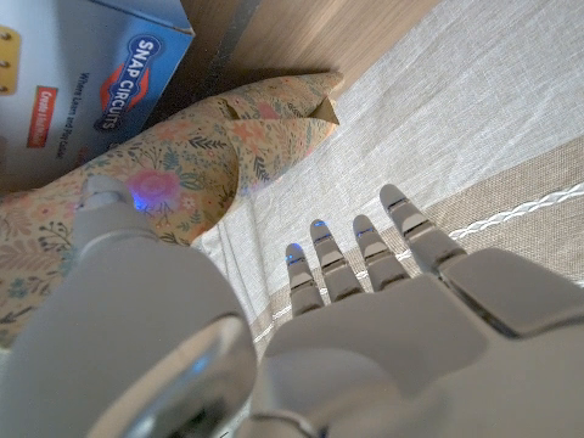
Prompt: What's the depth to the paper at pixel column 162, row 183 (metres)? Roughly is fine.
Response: Close to 0.15 metres.

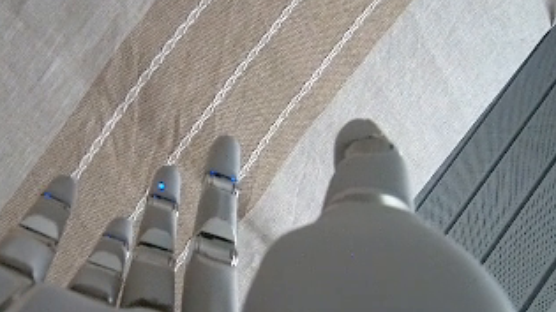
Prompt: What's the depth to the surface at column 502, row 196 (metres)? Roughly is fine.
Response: Close to 1.64 metres.

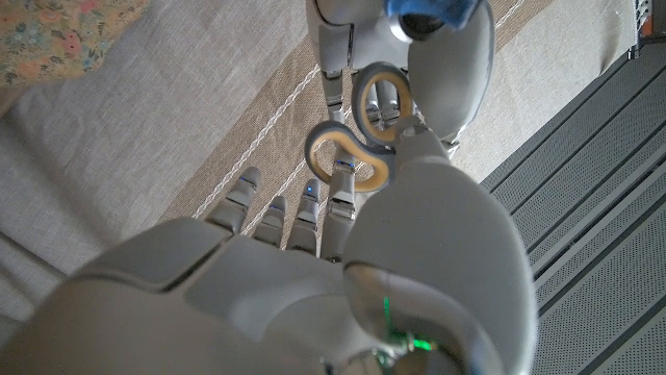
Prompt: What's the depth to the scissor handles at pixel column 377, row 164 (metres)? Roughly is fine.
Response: Close to 0.17 metres.

